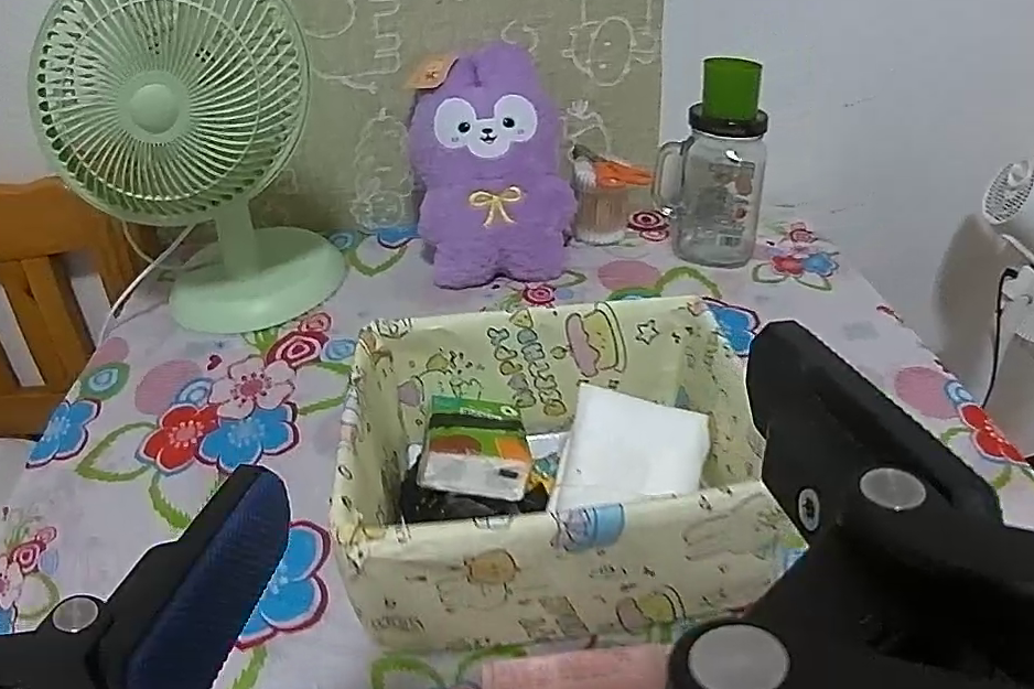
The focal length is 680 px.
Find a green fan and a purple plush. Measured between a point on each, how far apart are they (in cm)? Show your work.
Green fan: at (170, 66), depth ≈ 37.6 cm
Purple plush: at (488, 137), depth ≈ 57.6 cm
Gap in the image plane ≈ 19.4 cm
Depth gap = 57.6 - 37.6 = 20.0 cm
Total distance = sqrt(gap in the image plane^2 + depth gap^2) = sqrt(19.4^2 + 20.0^2) = 27.9 cm
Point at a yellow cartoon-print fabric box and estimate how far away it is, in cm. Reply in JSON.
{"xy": [635, 569], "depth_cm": 26.6}
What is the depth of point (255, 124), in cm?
42.6
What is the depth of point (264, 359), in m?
0.495
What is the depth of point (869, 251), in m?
0.820
